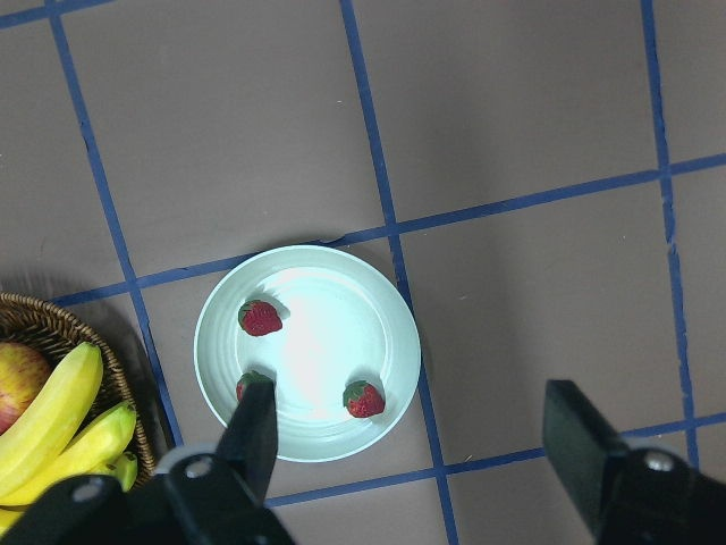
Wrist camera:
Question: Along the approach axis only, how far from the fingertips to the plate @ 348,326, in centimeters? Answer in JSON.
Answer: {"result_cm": 30.4}

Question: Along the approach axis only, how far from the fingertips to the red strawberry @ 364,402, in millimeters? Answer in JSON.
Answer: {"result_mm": 279}

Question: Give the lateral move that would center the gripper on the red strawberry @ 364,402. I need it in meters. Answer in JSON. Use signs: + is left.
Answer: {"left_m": 0.024}

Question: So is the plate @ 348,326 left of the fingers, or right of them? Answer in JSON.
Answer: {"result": "left"}

